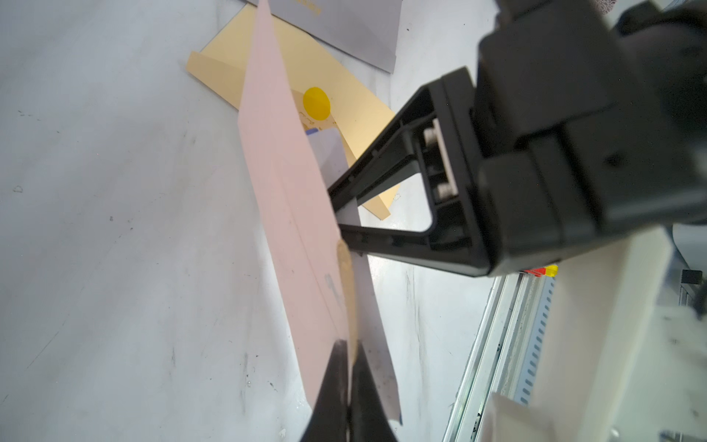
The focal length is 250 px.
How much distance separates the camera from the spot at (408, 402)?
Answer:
roughly 26.1 cm
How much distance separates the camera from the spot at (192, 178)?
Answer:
roughly 20.5 cm
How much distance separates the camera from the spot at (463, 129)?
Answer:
roughly 8.4 cm
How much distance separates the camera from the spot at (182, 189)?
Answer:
roughly 20.2 cm
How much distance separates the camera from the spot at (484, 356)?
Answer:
roughly 30.8 cm
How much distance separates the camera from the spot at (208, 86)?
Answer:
roughly 21.5 cm
